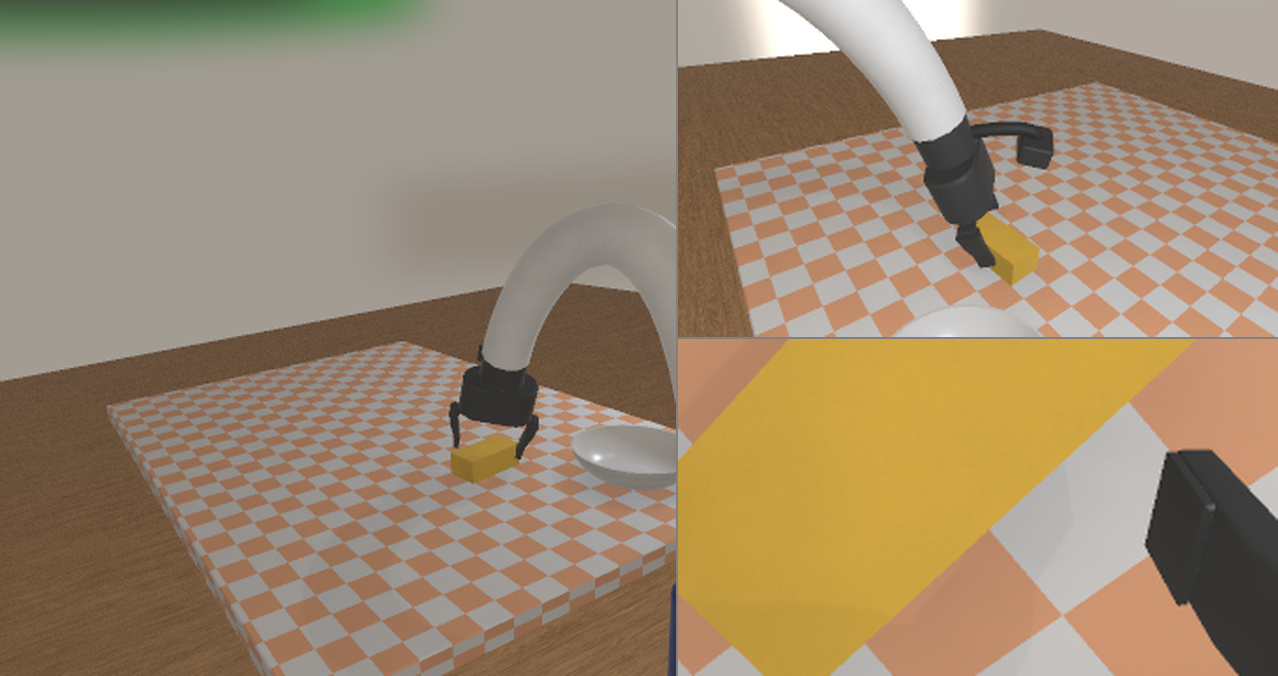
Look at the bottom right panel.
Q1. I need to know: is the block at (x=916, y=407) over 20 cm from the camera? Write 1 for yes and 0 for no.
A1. 0

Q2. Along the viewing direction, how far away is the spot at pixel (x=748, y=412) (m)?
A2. 0.12

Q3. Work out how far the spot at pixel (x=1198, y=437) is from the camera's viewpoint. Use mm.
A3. 159

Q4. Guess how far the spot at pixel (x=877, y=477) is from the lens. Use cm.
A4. 13

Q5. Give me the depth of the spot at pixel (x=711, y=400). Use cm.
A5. 16

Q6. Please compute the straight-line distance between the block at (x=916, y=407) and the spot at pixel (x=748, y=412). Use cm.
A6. 3

